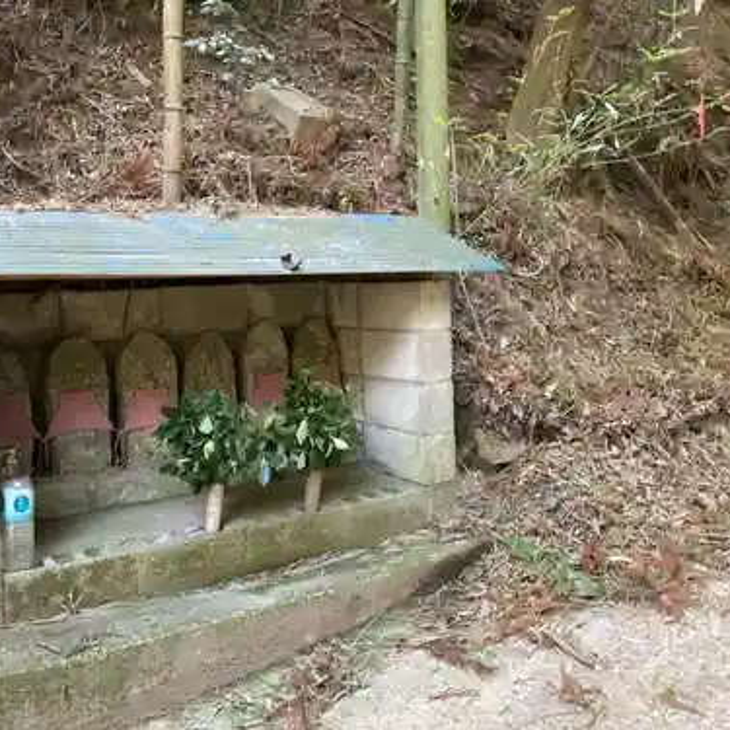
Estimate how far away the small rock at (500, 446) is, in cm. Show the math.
Edges: (474, 434), (524, 452)
True size ≈ 31.7 cm
Size in pixels = √((524 - 474)² + (452 - 434)²) = 53 px
Focal length ≈ 790 px
Depth = focal length · true size / size in pixels = 790 · 31.7 / 53 = 472.5 cm
